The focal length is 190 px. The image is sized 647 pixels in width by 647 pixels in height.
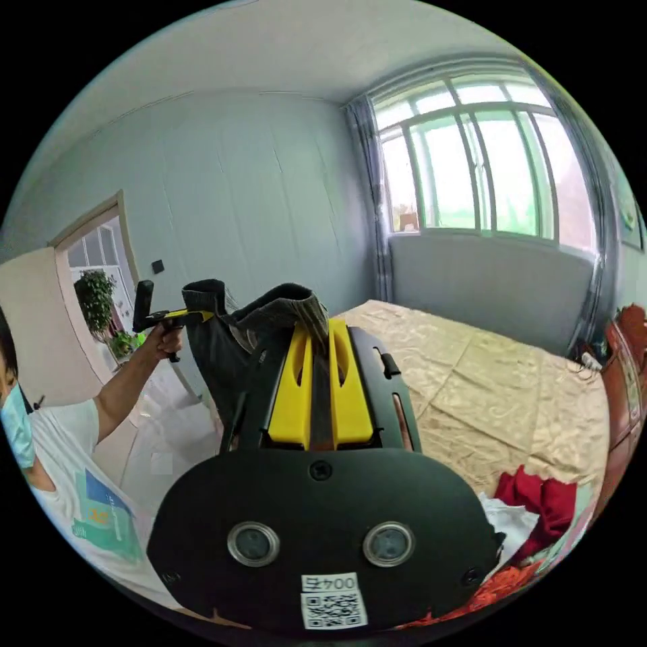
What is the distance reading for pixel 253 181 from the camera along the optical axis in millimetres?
1744

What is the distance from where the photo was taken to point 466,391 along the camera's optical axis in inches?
35.27

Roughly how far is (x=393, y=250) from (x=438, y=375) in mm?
2261

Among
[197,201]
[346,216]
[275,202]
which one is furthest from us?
[346,216]

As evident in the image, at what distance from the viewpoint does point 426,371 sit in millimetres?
1116

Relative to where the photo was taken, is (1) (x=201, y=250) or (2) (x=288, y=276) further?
(2) (x=288, y=276)

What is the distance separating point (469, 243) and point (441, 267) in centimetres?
49.9

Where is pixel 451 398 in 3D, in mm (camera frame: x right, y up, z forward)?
(717, -394, 886)

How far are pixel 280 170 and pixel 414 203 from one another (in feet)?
6.199

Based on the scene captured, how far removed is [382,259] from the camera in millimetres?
2837

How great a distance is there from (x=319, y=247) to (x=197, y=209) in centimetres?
163.4

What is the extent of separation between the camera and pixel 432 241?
6.946 ft

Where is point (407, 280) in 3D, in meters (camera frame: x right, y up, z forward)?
(1.256, 0.743, 2.674)

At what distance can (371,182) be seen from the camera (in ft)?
7.714

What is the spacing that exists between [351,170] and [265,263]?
6.656ft

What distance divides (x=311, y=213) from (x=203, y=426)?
302.2 centimetres

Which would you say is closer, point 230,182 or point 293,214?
point 230,182

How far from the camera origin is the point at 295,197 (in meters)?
2.087

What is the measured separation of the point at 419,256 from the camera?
235.8 cm

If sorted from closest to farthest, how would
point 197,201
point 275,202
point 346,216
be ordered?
point 197,201 < point 275,202 < point 346,216

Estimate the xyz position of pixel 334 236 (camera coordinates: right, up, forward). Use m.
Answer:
(0.139, 1.345, 2.562)

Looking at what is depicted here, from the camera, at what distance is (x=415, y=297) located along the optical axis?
2.657 m
